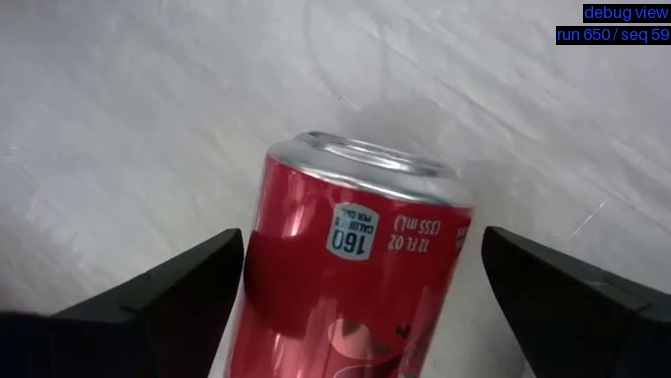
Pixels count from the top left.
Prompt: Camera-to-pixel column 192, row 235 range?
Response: Depth: 16.9 cm.

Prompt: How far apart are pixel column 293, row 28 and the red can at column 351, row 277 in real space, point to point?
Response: ~11.0 cm

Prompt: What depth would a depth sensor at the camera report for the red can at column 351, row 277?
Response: Estimated at 8.1 cm.

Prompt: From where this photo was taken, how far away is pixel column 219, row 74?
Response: The camera is 15.3 cm from pixel column 219, row 74.

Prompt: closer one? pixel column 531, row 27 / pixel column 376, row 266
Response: It looks like pixel column 376, row 266 is nearer.

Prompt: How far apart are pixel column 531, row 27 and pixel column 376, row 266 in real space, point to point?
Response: Best guess: 11.3 cm.

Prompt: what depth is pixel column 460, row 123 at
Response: It's about 13.9 cm away.

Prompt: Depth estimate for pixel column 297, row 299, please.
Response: 8.4 cm.

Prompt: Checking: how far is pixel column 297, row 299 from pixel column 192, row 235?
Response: Straight line: 10.5 cm.

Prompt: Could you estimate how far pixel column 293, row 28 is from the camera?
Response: It's 14.3 cm away.

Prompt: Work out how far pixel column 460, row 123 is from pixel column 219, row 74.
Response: My estimate is 10.7 cm.

